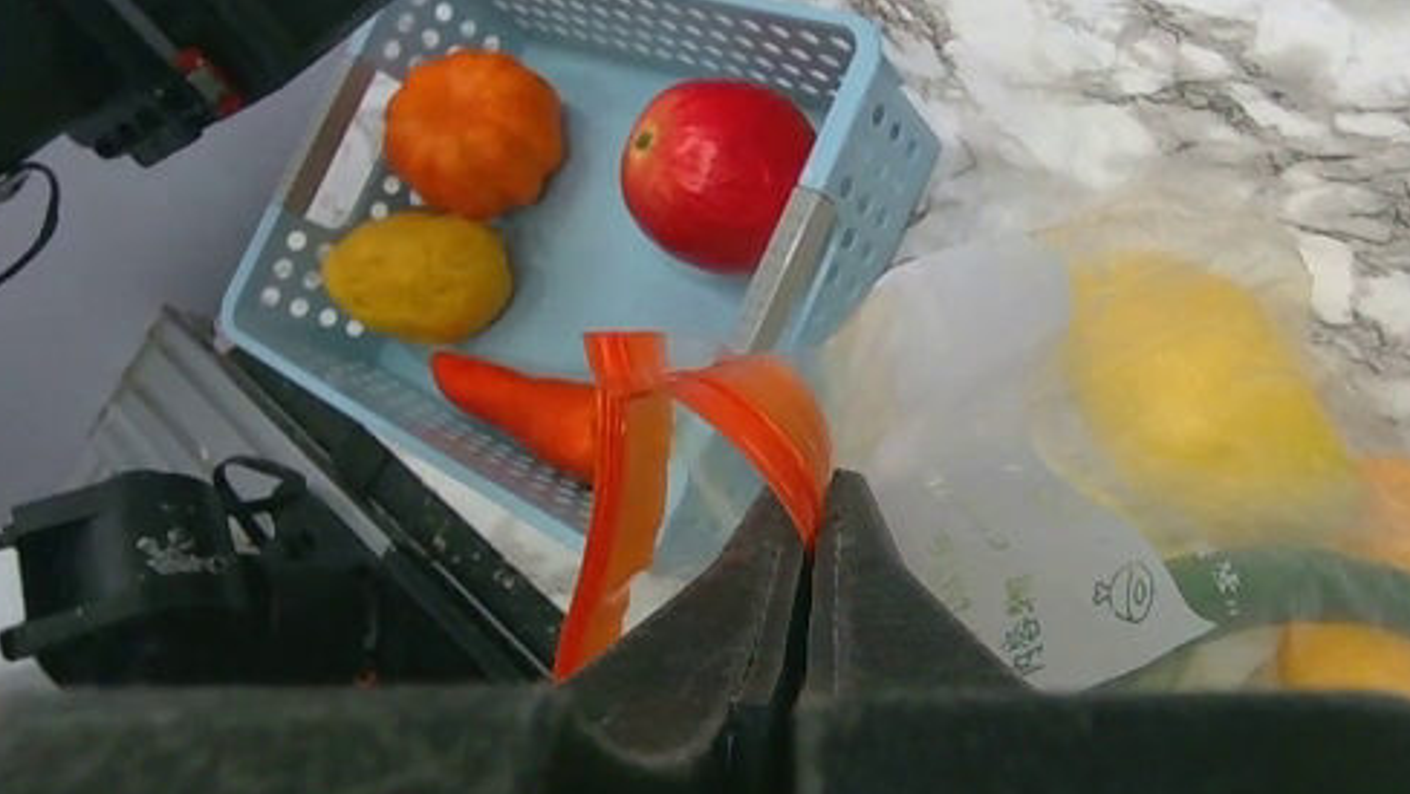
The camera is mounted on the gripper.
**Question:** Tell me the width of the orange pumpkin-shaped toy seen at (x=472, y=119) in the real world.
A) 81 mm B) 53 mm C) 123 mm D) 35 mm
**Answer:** A

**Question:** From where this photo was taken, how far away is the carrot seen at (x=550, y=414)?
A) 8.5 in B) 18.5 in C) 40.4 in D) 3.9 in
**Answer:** B

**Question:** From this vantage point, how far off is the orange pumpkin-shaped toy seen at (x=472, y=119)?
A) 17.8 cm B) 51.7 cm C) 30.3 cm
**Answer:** B

